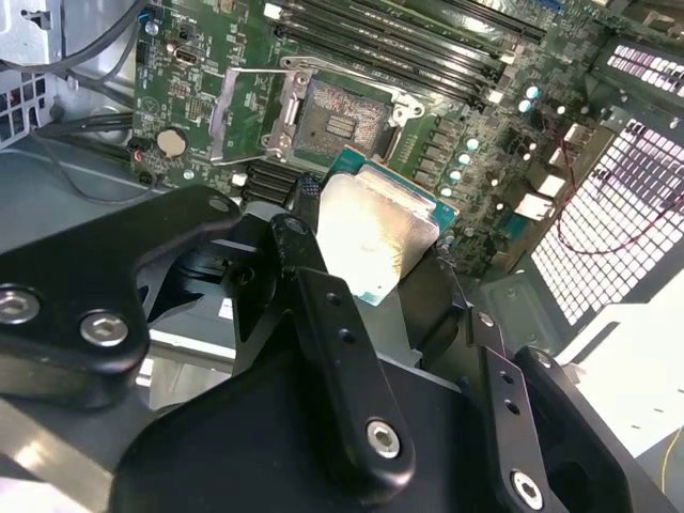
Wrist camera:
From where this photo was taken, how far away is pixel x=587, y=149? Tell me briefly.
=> That's 285 millimeters.
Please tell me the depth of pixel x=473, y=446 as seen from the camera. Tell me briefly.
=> It's about 75 millimeters away.
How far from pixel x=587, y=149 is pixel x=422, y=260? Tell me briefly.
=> roughly 211 millimeters
